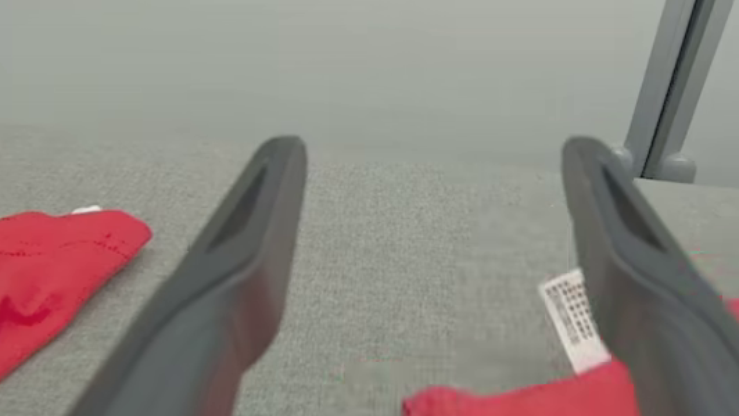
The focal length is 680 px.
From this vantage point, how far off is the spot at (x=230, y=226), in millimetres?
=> 89 mm from the camera.
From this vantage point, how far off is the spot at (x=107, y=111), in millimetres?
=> 752 mm from the camera.
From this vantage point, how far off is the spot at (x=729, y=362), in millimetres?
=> 67 mm from the camera.
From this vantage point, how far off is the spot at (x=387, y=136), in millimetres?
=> 731 mm from the camera.
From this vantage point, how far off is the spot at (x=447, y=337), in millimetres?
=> 285 mm from the camera.
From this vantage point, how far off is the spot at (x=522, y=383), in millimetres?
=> 265 mm from the camera.
